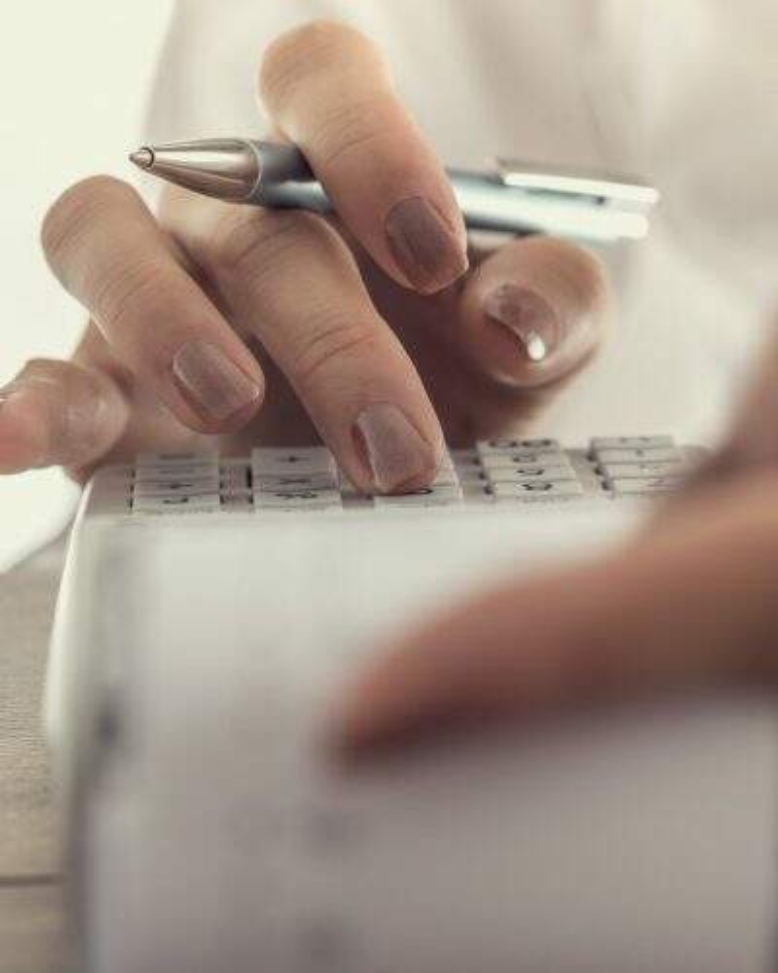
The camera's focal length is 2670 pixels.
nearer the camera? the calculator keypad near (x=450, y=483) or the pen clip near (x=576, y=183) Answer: calculator keypad
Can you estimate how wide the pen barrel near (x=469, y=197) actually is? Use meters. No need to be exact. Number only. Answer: 0.01
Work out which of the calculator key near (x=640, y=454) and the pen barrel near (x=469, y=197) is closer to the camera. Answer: calculator key
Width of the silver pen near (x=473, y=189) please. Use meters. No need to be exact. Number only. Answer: 0.01
